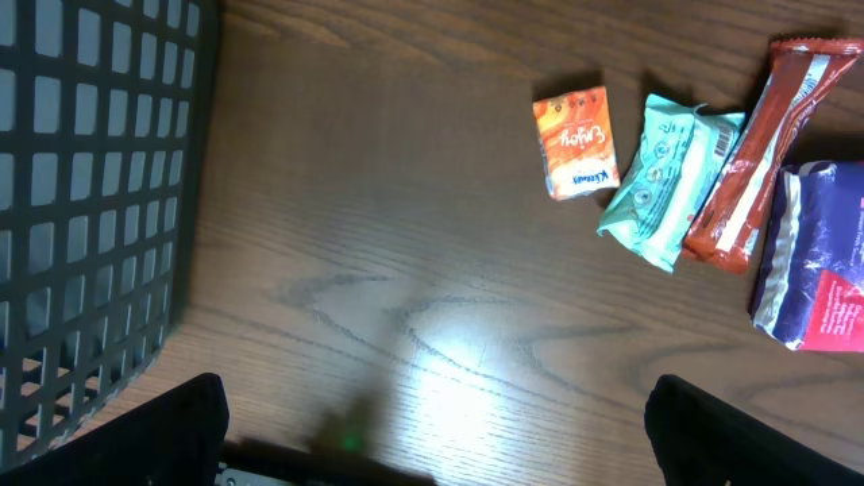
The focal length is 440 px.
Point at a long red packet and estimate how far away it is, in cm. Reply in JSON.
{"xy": [812, 61], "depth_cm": 29.8}
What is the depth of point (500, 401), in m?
0.398
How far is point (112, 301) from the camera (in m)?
0.288
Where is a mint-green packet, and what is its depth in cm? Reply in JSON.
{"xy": [689, 139], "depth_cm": 30.3}
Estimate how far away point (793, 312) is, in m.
0.312
